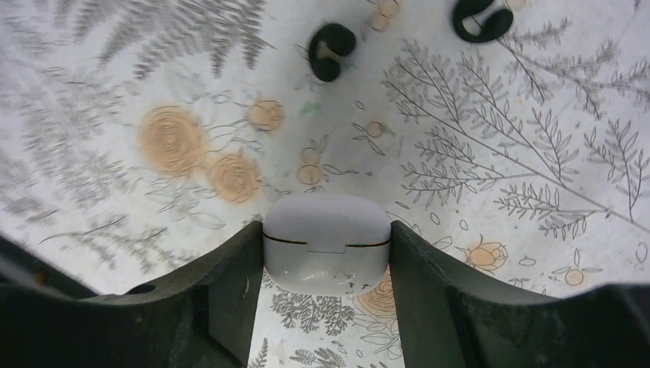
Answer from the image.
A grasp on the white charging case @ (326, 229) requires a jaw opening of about 5.0 centimeters.
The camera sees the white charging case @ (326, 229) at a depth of 12.7 centimeters.
